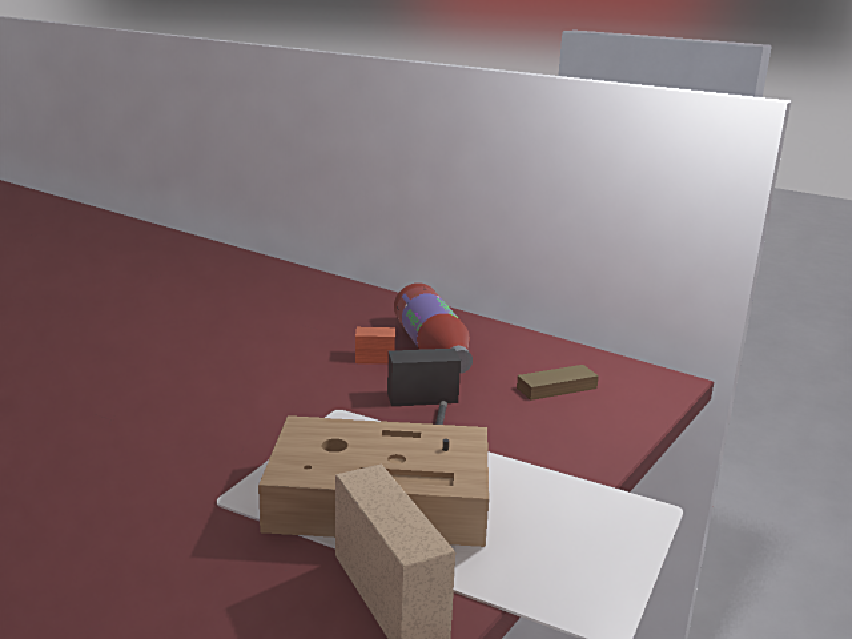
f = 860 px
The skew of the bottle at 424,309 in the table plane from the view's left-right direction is 73°.
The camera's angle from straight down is 68°.
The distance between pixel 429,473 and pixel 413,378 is 215mm.
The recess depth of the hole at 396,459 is 4mm.
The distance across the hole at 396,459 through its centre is 16mm.
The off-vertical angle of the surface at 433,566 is 1°.
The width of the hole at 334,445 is 24mm.
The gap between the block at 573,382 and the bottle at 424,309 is 54mm.
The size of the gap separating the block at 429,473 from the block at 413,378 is 124mm.
